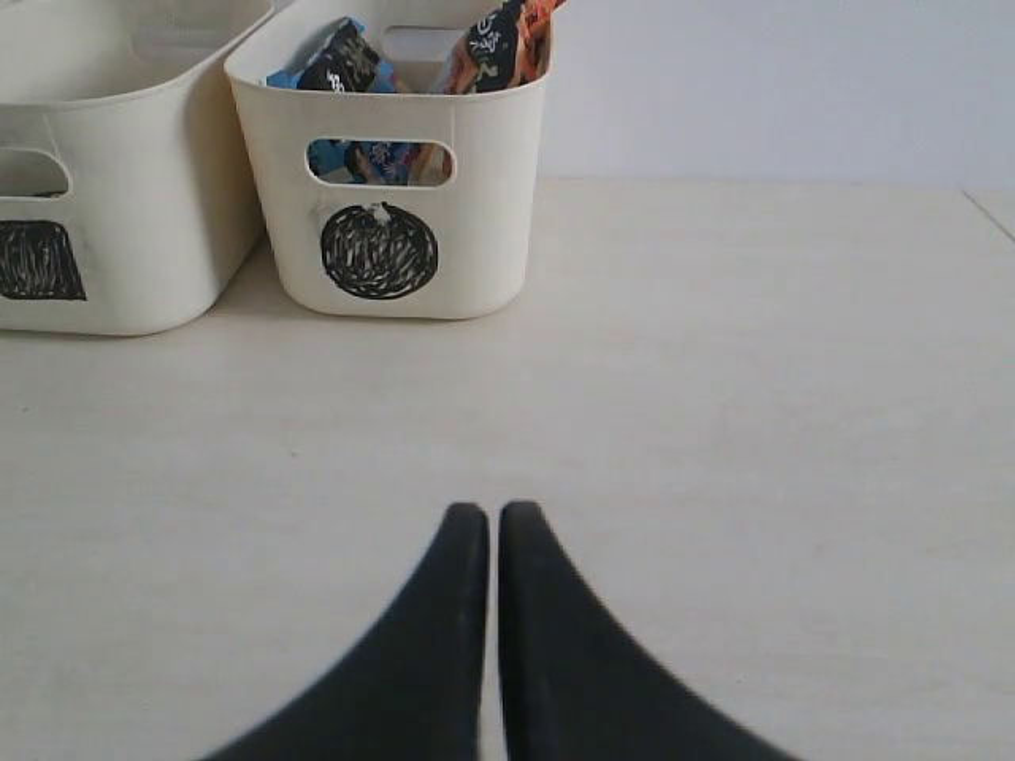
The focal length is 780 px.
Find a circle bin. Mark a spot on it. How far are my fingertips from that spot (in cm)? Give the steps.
Where the fingertips would meet: at (501, 554), depth ≈ 12.0 cm
Circle bin: at (463, 225), depth ≈ 43.6 cm
Ahead = object depth - fingertip depth = 43.6 - 12.0 = 31.6 cm
Right of the fingertips ≈ -2.3 cm
Down from the fingertips ≈ -10.0 cm
Straight-line distance = √(ahead² + right² + down²) = √(31.6² + (-2.3)² + (-10.0)²) = 33.2 cm
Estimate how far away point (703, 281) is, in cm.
52.6
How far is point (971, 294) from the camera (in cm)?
51.8
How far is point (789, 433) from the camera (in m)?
0.402
